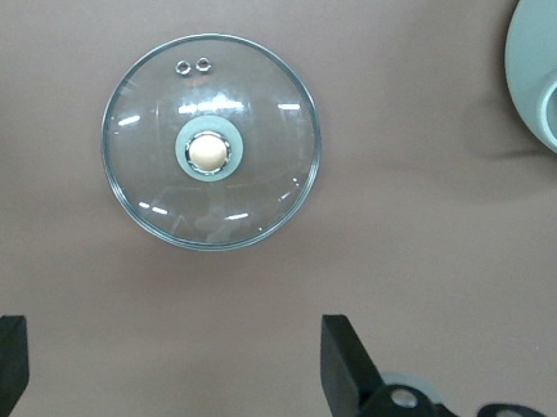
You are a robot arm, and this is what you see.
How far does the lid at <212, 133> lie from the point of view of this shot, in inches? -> 19.6 in
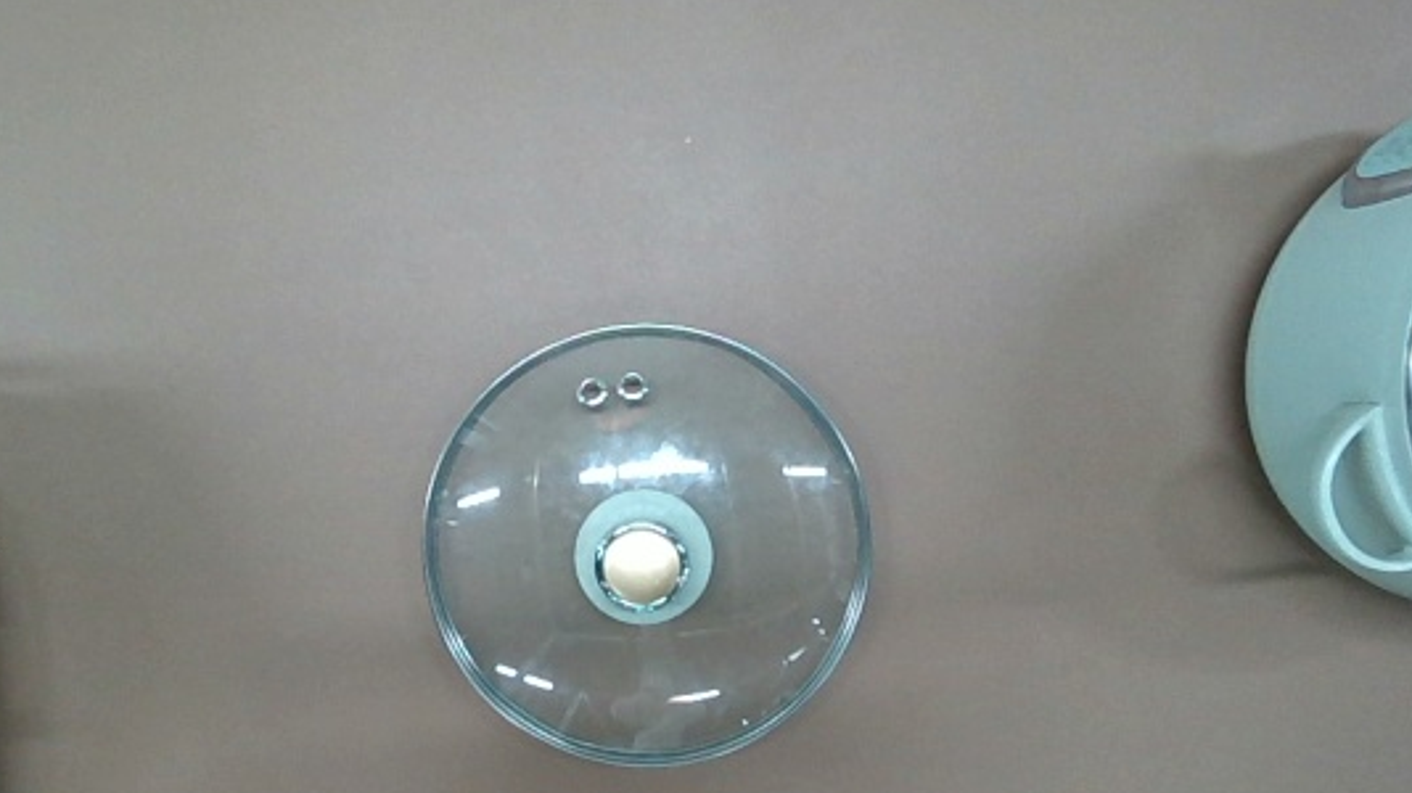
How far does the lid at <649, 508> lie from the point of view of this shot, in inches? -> 20.3 in
